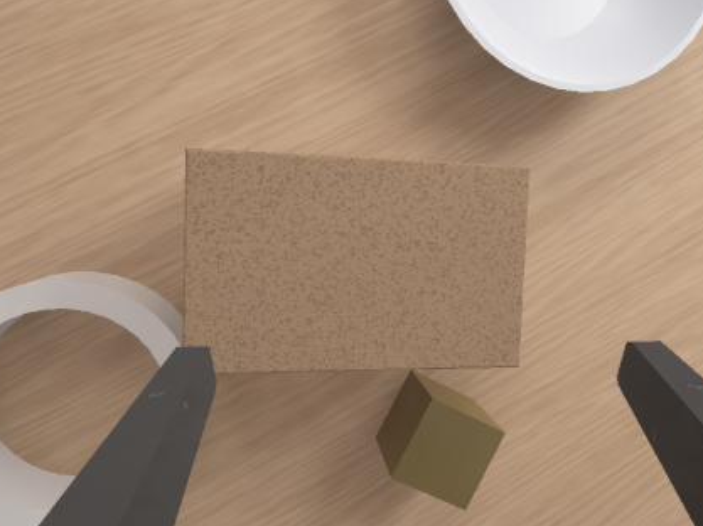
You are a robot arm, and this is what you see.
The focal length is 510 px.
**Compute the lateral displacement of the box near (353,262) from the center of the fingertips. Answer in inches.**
My estimate is 0.5 in left.

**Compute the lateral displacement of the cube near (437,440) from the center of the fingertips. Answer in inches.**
My estimate is 0.7 in right.

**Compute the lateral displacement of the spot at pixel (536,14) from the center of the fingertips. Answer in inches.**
My estimate is 2.8 in right.

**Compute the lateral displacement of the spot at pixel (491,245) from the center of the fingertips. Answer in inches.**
My estimate is 1.2 in right.

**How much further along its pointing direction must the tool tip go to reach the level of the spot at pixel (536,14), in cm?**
18.1 cm ahead.

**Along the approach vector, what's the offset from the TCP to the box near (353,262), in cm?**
Roughly 6.4 cm.

